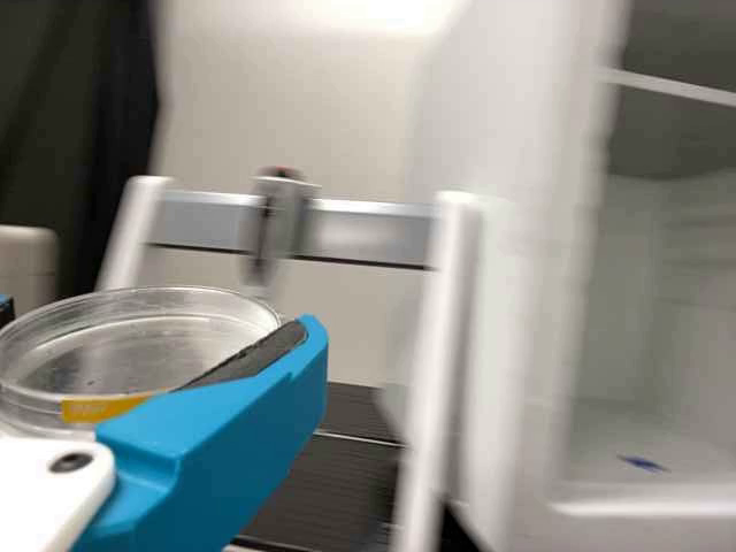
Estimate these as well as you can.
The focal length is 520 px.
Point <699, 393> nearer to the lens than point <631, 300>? yes
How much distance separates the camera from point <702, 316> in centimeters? 51.7 centimetres
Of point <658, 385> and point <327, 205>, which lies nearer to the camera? point <327, 205>
